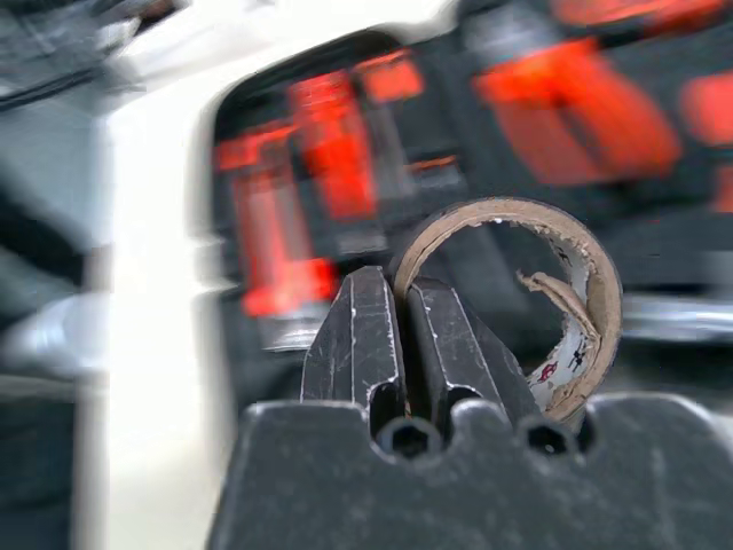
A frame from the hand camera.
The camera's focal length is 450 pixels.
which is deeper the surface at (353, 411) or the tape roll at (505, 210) The more distant is the tape roll at (505, 210).
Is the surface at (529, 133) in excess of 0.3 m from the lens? No
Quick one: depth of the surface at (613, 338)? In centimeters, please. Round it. Estimated at 9 cm.
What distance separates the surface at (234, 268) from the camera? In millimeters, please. Approximately 221 mm.
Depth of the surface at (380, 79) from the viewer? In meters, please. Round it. It's about 0.25 m away.
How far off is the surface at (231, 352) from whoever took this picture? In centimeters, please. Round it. 20 cm from the camera.
